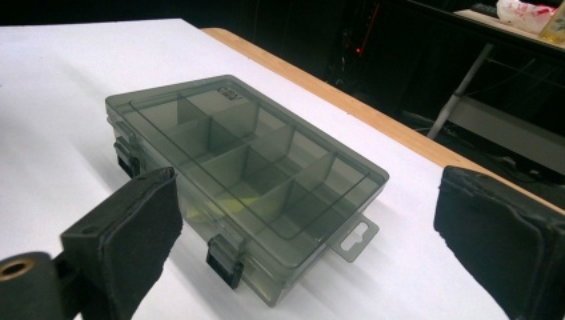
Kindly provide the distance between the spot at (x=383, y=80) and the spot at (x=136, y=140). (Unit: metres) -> 1.760m
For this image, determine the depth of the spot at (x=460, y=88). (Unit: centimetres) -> 138.3cm
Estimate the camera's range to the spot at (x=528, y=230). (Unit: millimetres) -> 60mm
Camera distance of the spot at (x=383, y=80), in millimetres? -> 1748mm
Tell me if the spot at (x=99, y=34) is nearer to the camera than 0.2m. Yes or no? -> no
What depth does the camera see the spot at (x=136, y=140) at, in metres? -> 0.210m
